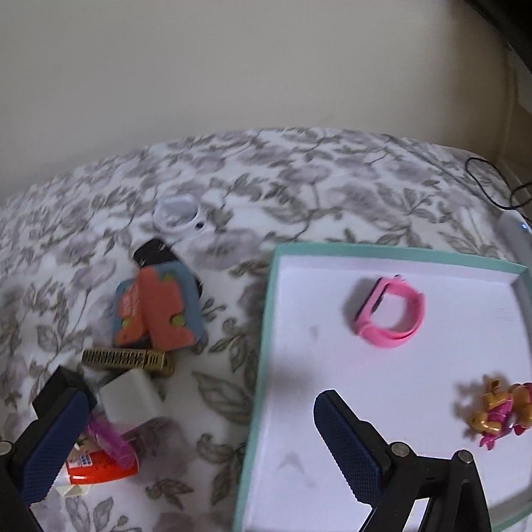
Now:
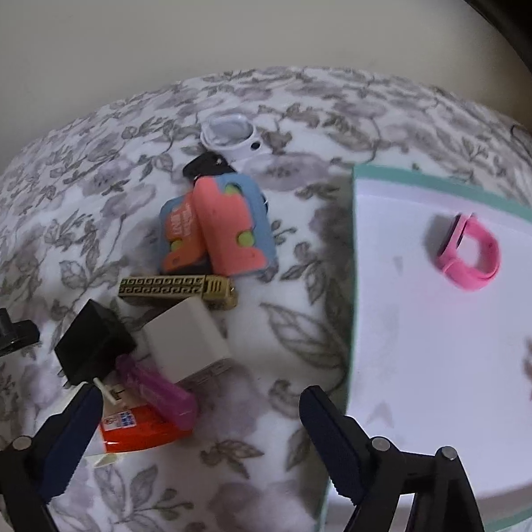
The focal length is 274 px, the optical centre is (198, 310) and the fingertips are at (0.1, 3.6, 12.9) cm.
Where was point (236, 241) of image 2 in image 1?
[170, 322]
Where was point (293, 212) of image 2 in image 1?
[226, 290]
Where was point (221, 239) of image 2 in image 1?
[158, 321]
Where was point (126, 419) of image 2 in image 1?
[85, 460]
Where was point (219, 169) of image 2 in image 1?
[161, 255]
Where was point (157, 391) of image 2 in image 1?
[108, 440]
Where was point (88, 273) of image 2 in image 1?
[60, 339]
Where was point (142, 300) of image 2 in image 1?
[100, 367]
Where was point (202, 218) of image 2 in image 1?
[144, 302]
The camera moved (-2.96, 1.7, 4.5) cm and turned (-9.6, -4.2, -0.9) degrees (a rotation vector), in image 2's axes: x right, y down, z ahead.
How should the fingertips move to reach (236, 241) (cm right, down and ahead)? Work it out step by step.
In image 1: (170, 322)
Lens distortion: small
With the camera's turn undone = (170, 322) rotated by (9.6, 4.2, 0.9) degrees = (190, 276)
Disparity in x = 190 - 236 = -46 px
Pixels from centre = 190 - 198 = -8 px
Depth = (focal length · move right - pixels from centre · move ahead) / disparity = (274 · (-2.96) - (-8) · 4.5) / (-46) = (-811.04 - (-36)) / (-46) = -775.04 / (-46) = 16.8 cm
Right of the camera ≈ 2.4 cm
Down from the camera ≈ -4.4 cm
Offset = (right, down, depth) - fingertips = (2.4, -4.4, 16.8) - (0.1, 3.6, 12.9) = (2.3, -8.0, 3.9) cm
Between the fingers? no
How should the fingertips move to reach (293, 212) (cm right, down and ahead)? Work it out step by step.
In image 1: (226, 290)
Lens distortion: too large to triangulate
Depth ≈ 18.8 cm
Right of the camera ≈ 7.2 cm
Down from the camera ≈ -7.4 cm
Offset = (right, down, depth) - fingertips = (7.2, -7.4, 18.8) - (0.1, 3.6, 12.9) = (7.1, -11.0, 5.9) cm
Between the fingers? no
